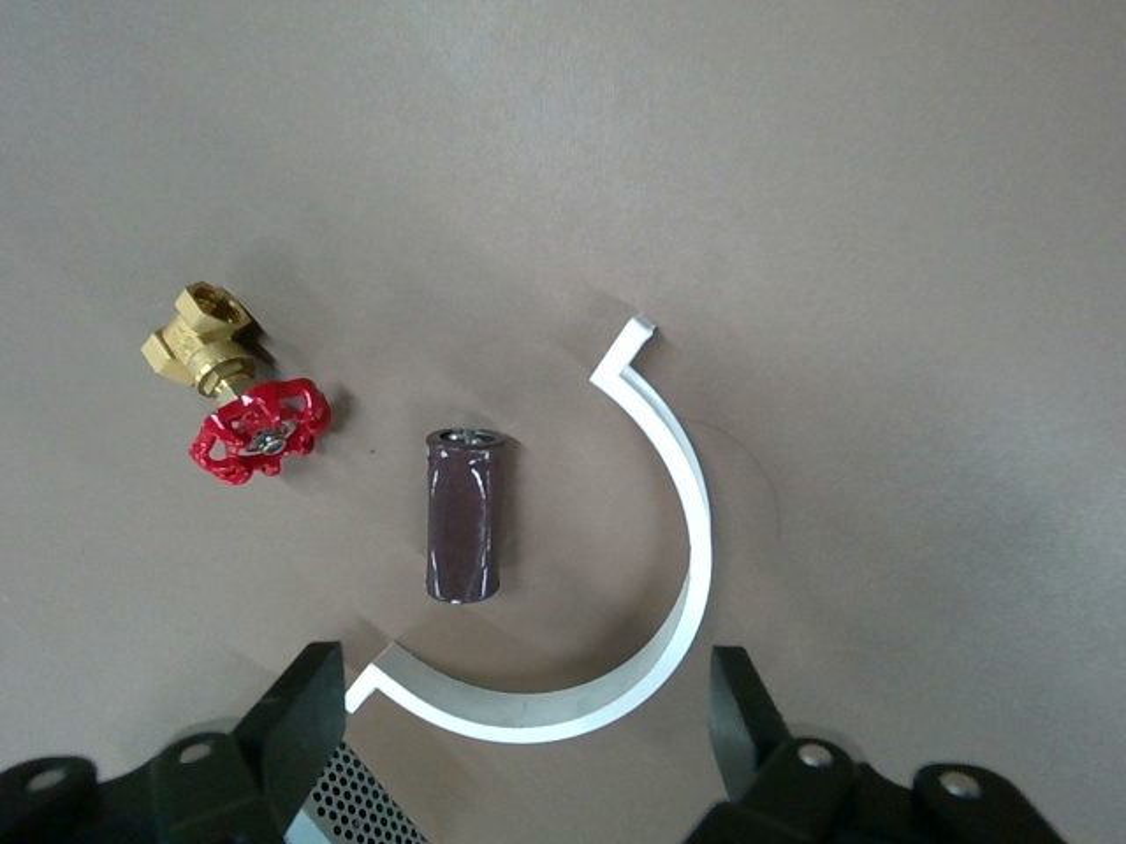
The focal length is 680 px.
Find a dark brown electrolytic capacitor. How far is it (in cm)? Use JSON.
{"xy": [467, 456], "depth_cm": 24.6}
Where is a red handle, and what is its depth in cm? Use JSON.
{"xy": [278, 417], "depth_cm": 24.1}
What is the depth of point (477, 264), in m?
0.254
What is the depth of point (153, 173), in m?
0.270
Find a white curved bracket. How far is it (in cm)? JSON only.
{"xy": [460, 707], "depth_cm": 27.6}
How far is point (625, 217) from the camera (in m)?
0.241
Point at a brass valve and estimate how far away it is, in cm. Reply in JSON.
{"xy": [197, 352], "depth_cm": 25.6}
